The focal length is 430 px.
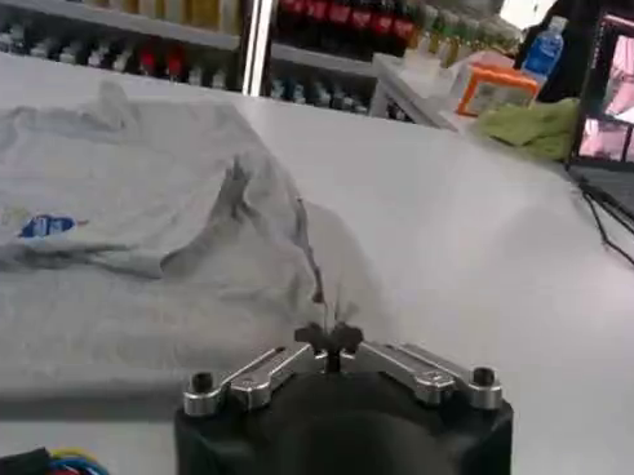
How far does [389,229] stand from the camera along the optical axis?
416mm

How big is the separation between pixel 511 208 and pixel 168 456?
0.47m

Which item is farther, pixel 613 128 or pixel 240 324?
pixel 613 128

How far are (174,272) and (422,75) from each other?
3.300 feet

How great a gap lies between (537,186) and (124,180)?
545mm

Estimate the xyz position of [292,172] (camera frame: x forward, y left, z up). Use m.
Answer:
(0.466, 0.026, 0.070)

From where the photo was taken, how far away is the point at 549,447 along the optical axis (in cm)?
24.8

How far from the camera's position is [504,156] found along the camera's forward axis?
0.70 metres

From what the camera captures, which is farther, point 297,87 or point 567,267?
point 297,87

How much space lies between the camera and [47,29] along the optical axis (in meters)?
1.36

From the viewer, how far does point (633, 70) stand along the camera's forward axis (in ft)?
2.24

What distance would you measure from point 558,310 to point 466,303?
91 millimetres

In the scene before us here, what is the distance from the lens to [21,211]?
0.30 meters

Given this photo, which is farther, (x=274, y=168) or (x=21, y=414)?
(x=274, y=168)

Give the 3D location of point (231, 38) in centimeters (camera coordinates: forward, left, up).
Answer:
(126.0, 24.9, 58.3)

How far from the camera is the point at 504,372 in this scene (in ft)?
0.95

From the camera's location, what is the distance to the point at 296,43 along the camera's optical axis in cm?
130.7

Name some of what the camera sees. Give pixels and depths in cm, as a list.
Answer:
- T-shirt [94,244]: 28.7 cm
